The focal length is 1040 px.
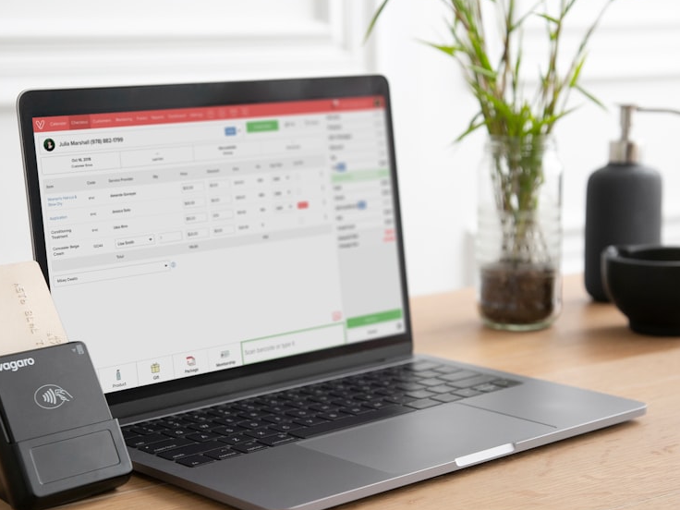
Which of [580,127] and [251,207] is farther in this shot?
[580,127]

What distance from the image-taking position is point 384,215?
3.56 ft

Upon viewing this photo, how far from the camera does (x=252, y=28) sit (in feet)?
6.90

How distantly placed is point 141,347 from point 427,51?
1.58m

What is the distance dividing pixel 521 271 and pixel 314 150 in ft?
1.05

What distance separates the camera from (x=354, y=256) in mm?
1060

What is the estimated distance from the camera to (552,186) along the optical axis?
121cm

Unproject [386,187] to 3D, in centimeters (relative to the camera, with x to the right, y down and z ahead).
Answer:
(5, -7, 109)

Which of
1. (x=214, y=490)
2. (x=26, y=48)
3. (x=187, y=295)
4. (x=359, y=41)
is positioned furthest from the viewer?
(x=359, y=41)

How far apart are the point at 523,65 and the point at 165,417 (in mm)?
1720

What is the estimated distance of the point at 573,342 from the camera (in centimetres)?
117

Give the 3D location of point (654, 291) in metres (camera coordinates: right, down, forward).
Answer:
(0.35, 0.04, 1.17)

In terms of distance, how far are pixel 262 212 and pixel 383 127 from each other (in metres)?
0.18

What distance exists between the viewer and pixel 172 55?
2.03 meters

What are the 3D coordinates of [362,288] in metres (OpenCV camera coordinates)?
(0.02, 0.03, 1.06)

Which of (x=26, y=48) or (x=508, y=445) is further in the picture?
(x=26, y=48)

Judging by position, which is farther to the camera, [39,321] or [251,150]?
[251,150]

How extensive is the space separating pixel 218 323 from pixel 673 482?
418 mm

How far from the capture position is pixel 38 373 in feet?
2.36

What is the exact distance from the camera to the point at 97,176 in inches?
35.0

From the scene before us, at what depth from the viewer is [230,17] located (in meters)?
2.10

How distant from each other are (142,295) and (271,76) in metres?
1.28

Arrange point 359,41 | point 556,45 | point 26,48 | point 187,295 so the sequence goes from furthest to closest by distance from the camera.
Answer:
1. point 359,41
2. point 26,48
3. point 556,45
4. point 187,295
